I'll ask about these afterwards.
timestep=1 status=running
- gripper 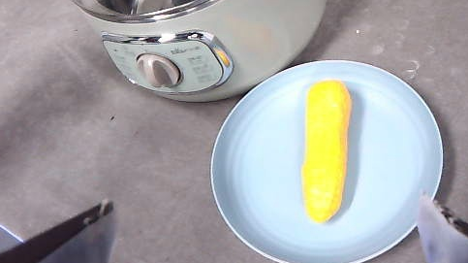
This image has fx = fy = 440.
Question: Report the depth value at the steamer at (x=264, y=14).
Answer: ~38.2 cm

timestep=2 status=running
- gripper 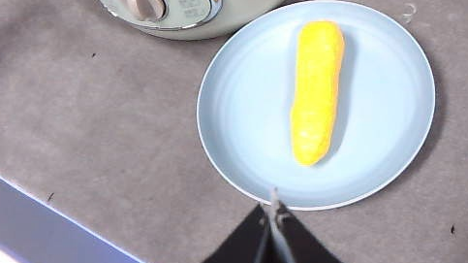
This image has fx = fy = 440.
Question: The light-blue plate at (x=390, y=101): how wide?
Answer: ~20.2 cm

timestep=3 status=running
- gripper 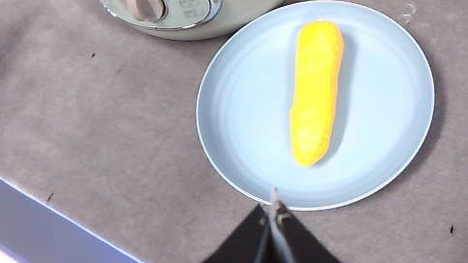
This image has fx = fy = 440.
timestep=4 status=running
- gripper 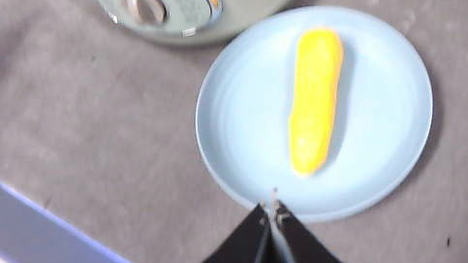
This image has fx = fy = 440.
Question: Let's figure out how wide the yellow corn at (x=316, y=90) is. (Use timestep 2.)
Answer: ~3.5 cm

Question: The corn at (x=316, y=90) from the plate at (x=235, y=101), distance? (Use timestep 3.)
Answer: ~8.5 cm

